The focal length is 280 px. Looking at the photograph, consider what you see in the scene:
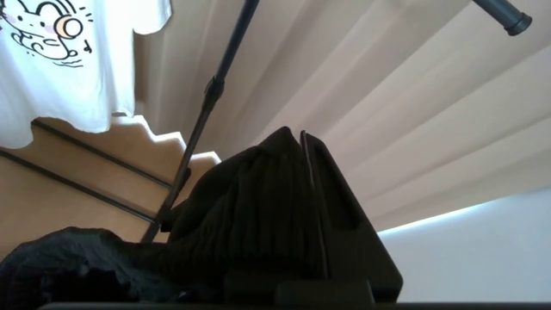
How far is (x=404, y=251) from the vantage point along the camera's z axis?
1229mm

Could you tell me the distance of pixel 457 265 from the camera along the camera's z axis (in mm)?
980

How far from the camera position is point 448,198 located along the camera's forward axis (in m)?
1.050

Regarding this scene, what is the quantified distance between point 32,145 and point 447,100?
4.751 feet

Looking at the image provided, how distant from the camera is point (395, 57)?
2.262 feet

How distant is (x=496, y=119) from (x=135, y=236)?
1263mm

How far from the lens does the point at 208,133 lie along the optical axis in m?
1.203

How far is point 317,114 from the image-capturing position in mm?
932

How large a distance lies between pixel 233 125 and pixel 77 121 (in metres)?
0.537

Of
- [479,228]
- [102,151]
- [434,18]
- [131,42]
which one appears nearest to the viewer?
[434,18]

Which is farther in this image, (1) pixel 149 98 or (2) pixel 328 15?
(1) pixel 149 98

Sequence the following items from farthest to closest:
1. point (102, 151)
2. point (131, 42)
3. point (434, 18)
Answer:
point (102, 151) > point (131, 42) > point (434, 18)

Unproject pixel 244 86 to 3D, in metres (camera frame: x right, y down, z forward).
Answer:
(-0.108, -0.235, 0.963)

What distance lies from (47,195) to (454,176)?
146.3 cm

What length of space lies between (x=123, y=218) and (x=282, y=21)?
3.121 ft

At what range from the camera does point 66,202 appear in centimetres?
105.2

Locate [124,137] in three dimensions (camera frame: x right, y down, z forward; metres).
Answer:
(-0.683, -0.081, 1.260)

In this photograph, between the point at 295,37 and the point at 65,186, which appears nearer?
the point at 295,37

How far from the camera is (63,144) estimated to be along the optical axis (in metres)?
1.131

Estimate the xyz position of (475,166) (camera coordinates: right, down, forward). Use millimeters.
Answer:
(636, 36, 888)

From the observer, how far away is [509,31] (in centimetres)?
33.8

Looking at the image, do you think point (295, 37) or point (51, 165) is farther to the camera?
point (51, 165)

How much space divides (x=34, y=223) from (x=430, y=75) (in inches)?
53.15
